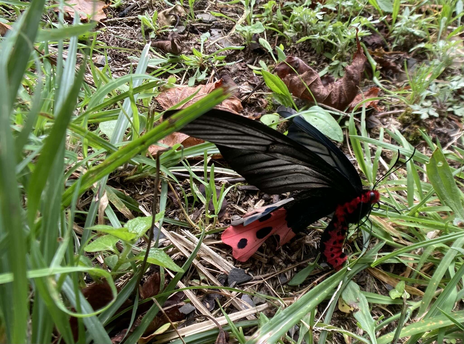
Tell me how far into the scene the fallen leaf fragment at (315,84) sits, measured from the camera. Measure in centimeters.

16.9 cm

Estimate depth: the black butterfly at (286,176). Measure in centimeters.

11.8 cm

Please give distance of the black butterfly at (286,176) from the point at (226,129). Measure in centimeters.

3.3 cm

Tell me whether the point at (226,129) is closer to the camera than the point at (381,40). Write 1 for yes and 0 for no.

1

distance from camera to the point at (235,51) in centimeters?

19.5 cm

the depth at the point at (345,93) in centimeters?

16.6 cm

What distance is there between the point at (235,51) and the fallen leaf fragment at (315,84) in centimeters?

4.9 cm

